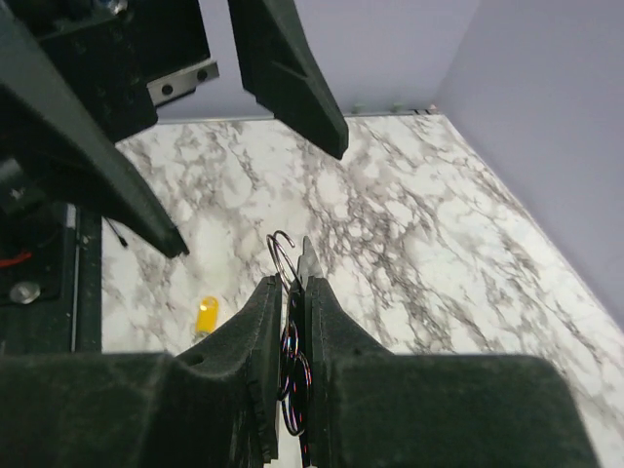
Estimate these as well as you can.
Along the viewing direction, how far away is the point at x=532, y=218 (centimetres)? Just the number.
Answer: 70.0
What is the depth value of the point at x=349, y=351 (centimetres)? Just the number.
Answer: 7.7
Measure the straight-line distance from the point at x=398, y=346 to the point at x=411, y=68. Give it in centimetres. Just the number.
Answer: 61.5
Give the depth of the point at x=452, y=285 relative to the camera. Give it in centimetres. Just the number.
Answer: 57.0
